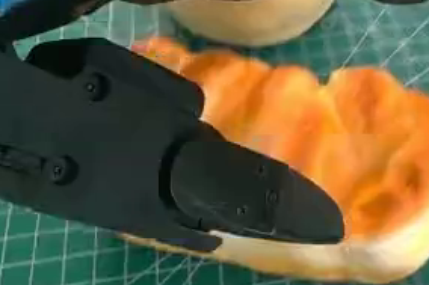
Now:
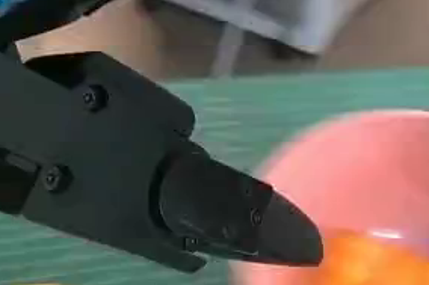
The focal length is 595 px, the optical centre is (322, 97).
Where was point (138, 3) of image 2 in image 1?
out of view
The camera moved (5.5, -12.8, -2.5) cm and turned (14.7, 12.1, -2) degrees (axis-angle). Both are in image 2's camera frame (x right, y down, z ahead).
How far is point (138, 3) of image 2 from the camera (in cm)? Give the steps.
In image 1: out of view, so can't triangulate
Depth by eye ≈ 179.1 cm
